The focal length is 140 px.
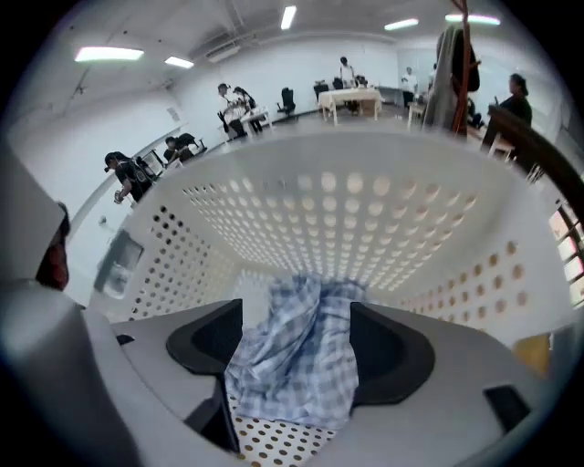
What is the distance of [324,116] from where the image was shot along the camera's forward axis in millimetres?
3030

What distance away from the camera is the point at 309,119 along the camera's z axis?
3.526 m

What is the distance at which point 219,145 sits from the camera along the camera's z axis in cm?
417.5

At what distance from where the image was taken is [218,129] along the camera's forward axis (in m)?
3.725

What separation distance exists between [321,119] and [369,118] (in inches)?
51.74

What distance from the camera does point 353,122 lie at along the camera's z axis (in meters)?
2.600

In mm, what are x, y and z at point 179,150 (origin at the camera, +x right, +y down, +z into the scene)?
(-2623, -1954, 2301)

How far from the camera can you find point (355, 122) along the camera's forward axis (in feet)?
8.461

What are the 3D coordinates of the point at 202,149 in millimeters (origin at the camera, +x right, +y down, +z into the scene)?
(-2688, -2526, 3198)

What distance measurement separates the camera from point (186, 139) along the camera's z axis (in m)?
2.812

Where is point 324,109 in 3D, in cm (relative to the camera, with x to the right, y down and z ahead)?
(79.9, -331.5, 284.5)

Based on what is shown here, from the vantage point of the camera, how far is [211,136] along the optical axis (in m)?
3.845

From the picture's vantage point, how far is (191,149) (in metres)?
2.810
